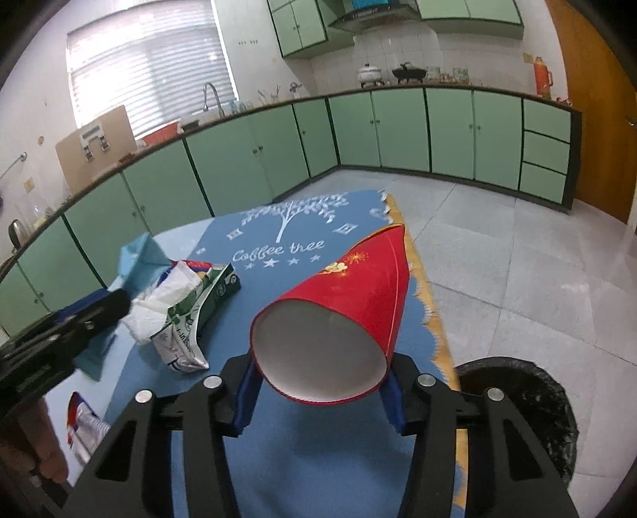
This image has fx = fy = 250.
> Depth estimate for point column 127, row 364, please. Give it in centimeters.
about 20.8 cm
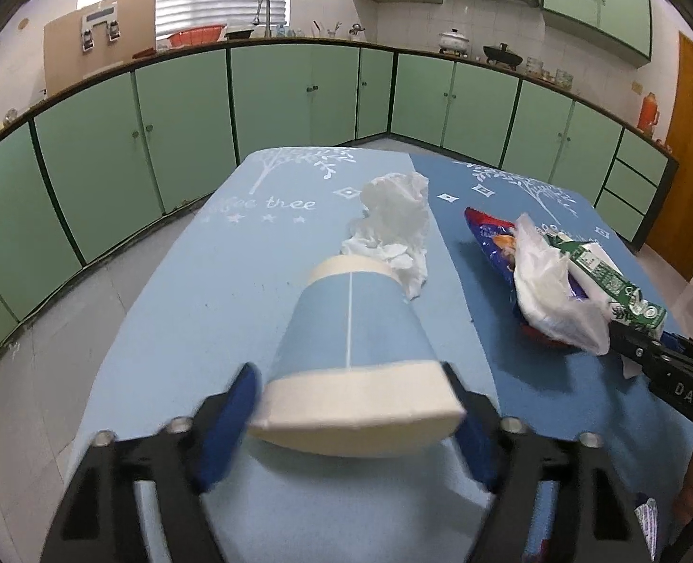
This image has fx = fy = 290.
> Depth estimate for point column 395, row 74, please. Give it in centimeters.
about 181.0 cm
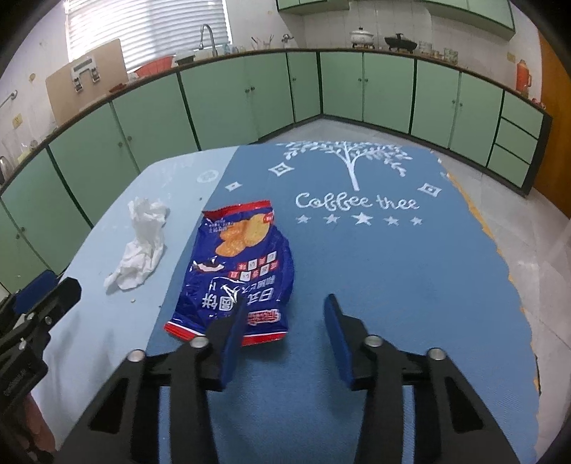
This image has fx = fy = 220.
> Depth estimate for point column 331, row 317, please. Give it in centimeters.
about 9.9 cm
